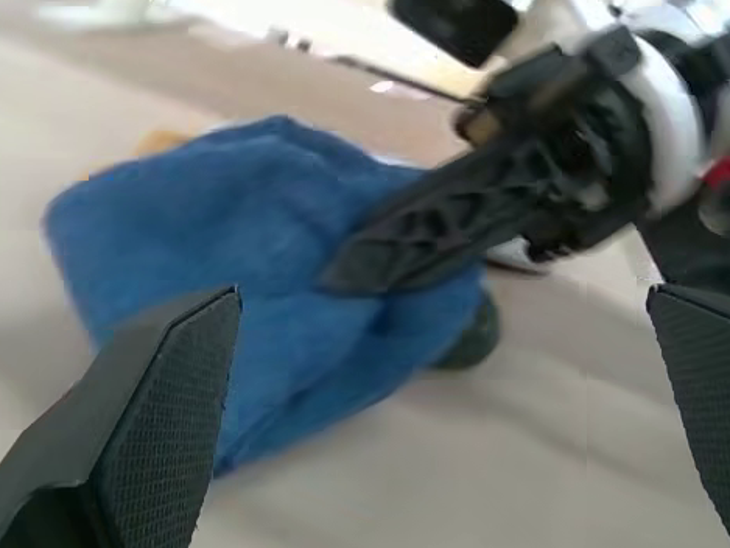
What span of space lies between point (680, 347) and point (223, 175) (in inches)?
5.14

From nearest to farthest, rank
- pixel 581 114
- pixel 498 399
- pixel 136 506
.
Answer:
1. pixel 136 506
2. pixel 581 114
3. pixel 498 399

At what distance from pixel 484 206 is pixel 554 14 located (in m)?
0.059

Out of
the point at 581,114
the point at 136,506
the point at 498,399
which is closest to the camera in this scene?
the point at 136,506

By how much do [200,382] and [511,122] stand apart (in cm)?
12.1

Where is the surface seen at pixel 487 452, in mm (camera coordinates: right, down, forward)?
(37, 53, 181)

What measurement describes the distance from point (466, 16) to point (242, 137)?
3.01 inches

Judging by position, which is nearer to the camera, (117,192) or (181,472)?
(181,472)

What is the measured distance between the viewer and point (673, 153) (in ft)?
0.545

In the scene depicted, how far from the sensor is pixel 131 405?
6.5cm

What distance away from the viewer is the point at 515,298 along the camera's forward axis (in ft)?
0.890

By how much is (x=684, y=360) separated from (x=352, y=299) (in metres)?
0.102

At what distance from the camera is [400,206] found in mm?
173

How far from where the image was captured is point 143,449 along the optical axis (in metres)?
0.067

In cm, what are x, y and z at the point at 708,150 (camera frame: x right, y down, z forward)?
(11.4, -4.1, 19.5)

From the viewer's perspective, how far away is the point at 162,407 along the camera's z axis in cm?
7.1

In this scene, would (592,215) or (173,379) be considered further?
(592,215)

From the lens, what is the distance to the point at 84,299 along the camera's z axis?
0.167 meters

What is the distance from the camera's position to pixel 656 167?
0.169m

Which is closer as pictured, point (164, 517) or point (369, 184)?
point (164, 517)

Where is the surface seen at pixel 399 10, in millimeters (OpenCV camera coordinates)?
(11, -84, 192)

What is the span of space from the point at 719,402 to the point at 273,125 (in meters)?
0.148

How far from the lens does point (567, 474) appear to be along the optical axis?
182 mm
